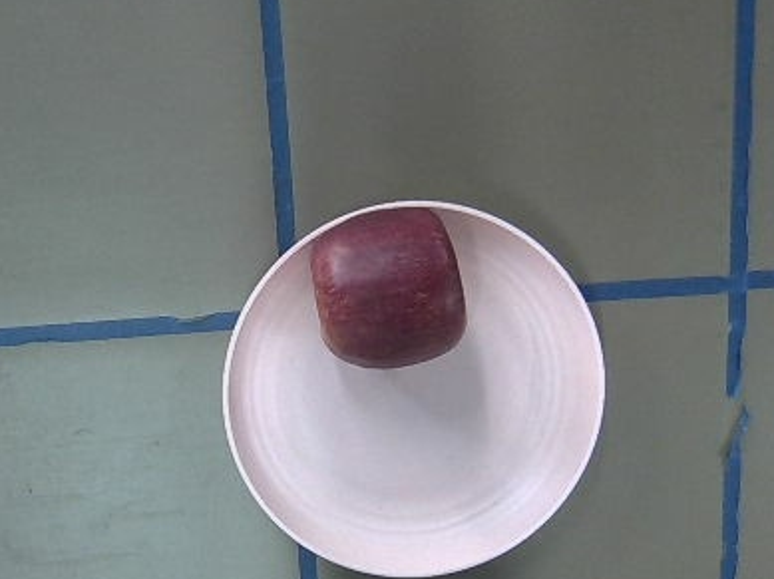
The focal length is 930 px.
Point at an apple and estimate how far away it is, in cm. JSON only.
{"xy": [383, 267], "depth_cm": 41.2}
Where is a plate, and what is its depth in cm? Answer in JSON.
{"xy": [418, 470], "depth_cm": 50.6}
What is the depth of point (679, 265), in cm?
49.2
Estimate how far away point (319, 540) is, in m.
0.49
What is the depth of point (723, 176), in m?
0.48
